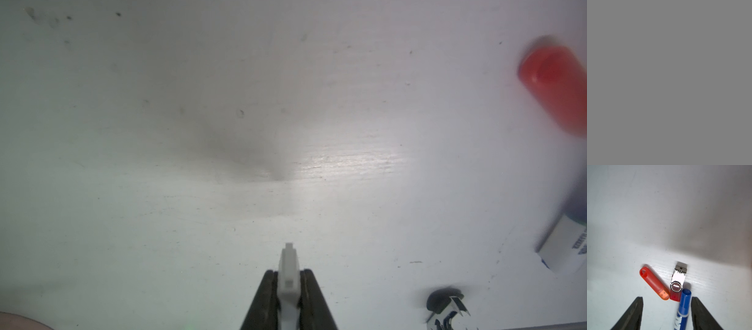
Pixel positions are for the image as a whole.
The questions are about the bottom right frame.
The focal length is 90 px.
The lateral offset of the metal clip at <678, 281> from the gripper fingertips is 0.8 inches to the right.
Moving straight along its axis, the tool tip reaches the level of the metal clip at <678, 281> after 1.7 inches.
